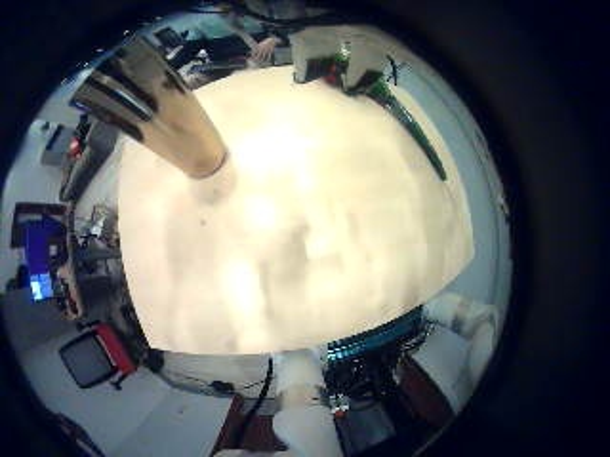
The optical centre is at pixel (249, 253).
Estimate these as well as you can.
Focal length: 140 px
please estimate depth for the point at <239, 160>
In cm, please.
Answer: 25
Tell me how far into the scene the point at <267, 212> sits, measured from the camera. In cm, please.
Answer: 25
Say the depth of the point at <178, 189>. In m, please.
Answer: 0.28
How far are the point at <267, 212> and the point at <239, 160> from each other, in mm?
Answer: 123
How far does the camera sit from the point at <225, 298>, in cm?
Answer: 27
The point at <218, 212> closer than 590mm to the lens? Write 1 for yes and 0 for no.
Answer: 1
